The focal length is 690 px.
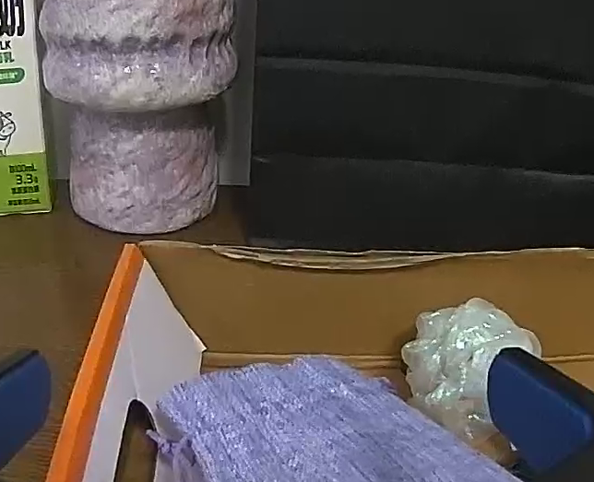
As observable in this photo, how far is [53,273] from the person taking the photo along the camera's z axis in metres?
0.426

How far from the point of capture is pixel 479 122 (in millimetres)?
431

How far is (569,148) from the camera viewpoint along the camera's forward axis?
0.434 meters

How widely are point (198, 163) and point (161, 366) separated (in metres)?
0.213

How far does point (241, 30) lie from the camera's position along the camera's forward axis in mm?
468

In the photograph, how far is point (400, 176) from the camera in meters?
0.447

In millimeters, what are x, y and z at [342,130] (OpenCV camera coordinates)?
(29, -70, 436)

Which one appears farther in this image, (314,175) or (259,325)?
(314,175)

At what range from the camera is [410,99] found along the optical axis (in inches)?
16.78

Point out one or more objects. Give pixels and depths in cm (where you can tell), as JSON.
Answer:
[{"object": "open cardboard box", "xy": [370, 294], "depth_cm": 33.4}, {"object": "pale iridescent mesh ball", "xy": [458, 351]}, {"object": "lilac knitted pouch", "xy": [330, 454], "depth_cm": 22.9}, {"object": "black paper bag", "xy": [458, 10], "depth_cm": 40.0}]

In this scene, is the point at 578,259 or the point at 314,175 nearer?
the point at 578,259

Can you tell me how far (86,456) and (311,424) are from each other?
0.081 metres

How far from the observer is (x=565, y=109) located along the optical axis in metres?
0.422

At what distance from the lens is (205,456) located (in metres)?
0.224

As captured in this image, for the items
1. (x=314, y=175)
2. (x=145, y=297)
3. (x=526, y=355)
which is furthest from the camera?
(x=314, y=175)

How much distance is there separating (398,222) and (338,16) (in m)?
0.143

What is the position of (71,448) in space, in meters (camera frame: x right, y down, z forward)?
(-0.070, 0.066, 0.201)

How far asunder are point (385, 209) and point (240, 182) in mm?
132
